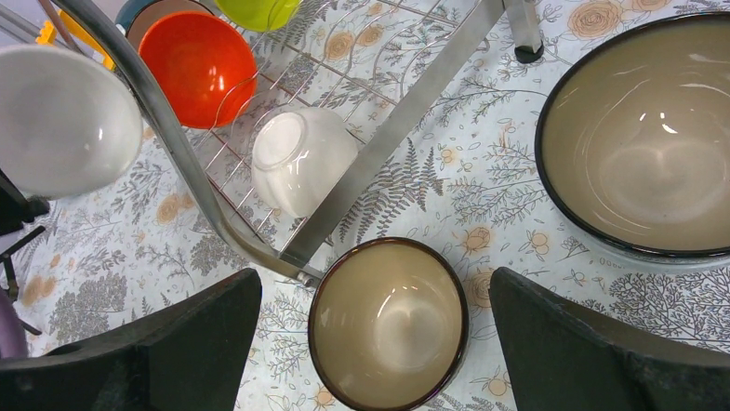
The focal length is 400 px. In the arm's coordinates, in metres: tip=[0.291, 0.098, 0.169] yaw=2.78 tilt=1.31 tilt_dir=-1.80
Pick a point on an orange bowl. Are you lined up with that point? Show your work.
Orange bowl: pixel (196, 55)
Going straight down, the gripper lands at: (460, 323)
Error right in the image ≈ -0.239 m
Error up in the image ≈ 0.287 m
Image right, in the arm's axes = (cos(yaw), sin(yaw)) = (cos(2.78), sin(2.78)) = (-0.935, 0.354)
Image up, in the arm's axes = (-sin(yaw), cos(yaw)) = (-0.354, -0.935)
Move = error right * image right + error up * image up = -0.239 * (-0.935, 0.354) + 0.287 * (-0.354, -0.935) = (0.122, -0.353) m
Target = tip + move = (0.291, 0.098) + (0.122, -0.353) = (0.413, -0.255) m
Length of the move = sqrt(0.122^2 + (-0.353)^2) = 0.373 m
Lined up (within 0.02 m)? 0.373 >= 0.02, so no
